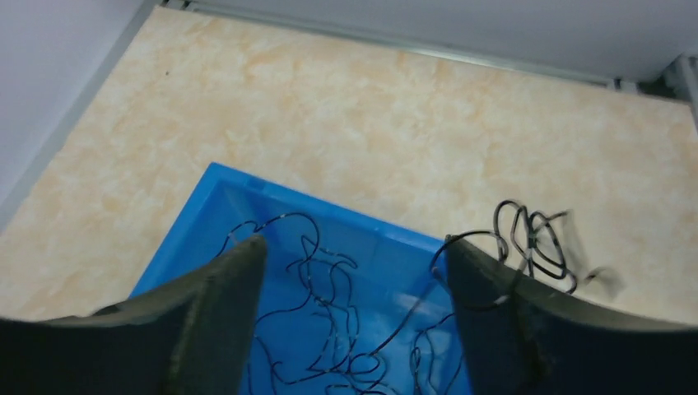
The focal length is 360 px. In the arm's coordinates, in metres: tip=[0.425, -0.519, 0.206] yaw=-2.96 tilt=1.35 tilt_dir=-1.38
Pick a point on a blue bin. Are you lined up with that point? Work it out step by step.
Blue bin: pixel (316, 336)
Spot straight below the gripper: (360, 315)
Error right in the image ≈ -0.037 m
Error up in the image ≈ -0.018 m
Image right, in the arm's axes = (cos(yaw), sin(yaw)) = (cos(-2.96), sin(-2.96)) = (-0.984, -0.181)
Image up, in the arm's axes = (-sin(yaw), cos(yaw)) = (0.181, -0.984)
Move = error right × image right + error up × image up = -0.037 × (-0.984, -0.181) + (-0.018) × (0.181, -0.984) = (0.033, 0.024) m
Goal = tip + move = (0.425, -0.519) + (0.033, 0.024) = (0.458, -0.495) m
Distance to move = √(0.033² + 0.024²) = 0.041 m
Lined up (within 0.02 m)? 0.041 ≥ 0.02, so no
